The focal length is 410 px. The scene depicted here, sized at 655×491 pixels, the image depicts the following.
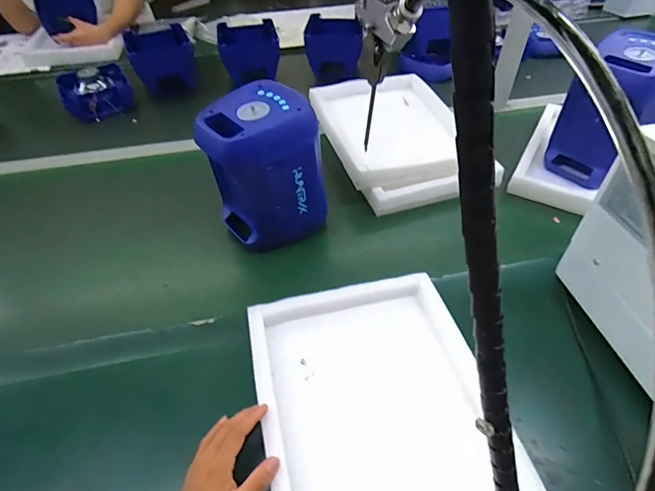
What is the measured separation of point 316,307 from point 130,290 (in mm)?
1000

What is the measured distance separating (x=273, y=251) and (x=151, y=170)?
49.5cm

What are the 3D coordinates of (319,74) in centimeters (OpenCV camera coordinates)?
(-2.6, -54.4, 129.2)

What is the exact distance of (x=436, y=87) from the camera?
1194 millimetres

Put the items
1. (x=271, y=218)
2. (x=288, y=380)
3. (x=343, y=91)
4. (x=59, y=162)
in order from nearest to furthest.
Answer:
(x=288, y=380) < (x=271, y=218) < (x=59, y=162) < (x=343, y=91)

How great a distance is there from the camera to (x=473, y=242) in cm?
23.6

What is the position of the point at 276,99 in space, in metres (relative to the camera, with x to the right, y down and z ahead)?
(-0.081, -0.236, 0.654)

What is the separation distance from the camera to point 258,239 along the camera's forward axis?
72.6 cm

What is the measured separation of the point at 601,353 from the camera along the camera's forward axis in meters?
0.57

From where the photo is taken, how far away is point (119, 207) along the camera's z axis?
3.638ft

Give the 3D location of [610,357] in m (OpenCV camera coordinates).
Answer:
(0.395, 0.156, 0.565)

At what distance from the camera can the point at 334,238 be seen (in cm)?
81.2

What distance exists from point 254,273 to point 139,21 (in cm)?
143.0

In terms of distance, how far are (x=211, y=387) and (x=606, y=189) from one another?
2.126 feet

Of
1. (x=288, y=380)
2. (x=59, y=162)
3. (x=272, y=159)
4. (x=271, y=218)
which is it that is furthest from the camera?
(x=59, y=162)

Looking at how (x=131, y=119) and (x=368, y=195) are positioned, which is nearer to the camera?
(x=368, y=195)

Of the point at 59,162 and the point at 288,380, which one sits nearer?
the point at 288,380

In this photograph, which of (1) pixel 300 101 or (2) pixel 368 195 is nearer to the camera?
(1) pixel 300 101

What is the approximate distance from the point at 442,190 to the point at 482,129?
2.107ft

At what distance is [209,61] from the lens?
129.7 cm

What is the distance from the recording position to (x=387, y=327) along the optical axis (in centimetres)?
60.5

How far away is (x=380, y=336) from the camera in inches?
23.57

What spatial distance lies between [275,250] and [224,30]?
0.92 m
